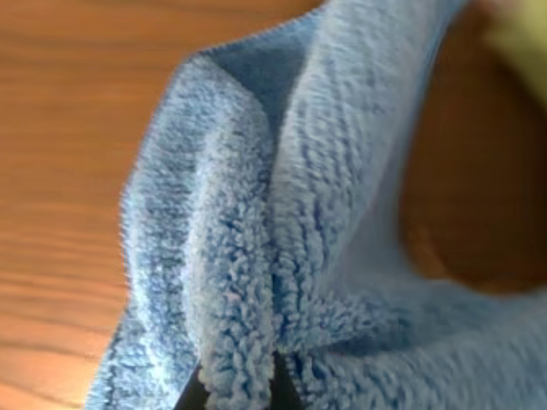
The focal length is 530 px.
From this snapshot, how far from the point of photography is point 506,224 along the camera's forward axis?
0.23 m

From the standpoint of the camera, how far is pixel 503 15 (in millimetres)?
227

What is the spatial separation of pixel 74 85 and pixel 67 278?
9.8cm

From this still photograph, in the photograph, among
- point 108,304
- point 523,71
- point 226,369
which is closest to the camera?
point 226,369

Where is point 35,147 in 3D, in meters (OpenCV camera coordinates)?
(-0.124, -0.030, 0.266)

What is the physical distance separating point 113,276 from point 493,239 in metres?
0.17

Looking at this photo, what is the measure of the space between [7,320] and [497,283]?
0.770 ft

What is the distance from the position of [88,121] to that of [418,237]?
0.17 metres

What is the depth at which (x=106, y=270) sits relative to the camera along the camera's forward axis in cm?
25.6

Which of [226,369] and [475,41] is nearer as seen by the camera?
[226,369]

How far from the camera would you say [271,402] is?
0.239ft

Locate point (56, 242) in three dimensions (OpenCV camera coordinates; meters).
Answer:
(-0.110, 0.019, 0.262)

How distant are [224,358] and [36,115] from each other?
9.19 inches

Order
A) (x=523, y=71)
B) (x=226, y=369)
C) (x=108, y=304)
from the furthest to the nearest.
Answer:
(x=108, y=304) > (x=523, y=71) > (x=226, y=369)

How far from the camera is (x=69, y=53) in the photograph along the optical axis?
0.27 metres

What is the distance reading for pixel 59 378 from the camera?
25.8cm

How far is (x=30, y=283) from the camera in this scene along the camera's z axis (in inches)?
10.37

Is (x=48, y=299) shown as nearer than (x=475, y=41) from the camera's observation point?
No

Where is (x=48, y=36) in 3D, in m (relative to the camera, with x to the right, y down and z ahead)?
(-0.118, -0.088, 0.268)

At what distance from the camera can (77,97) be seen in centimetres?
26.4

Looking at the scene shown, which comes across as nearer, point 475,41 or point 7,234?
point 475,41

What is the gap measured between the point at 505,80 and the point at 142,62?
166 mm

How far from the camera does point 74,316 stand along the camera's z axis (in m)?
0.26
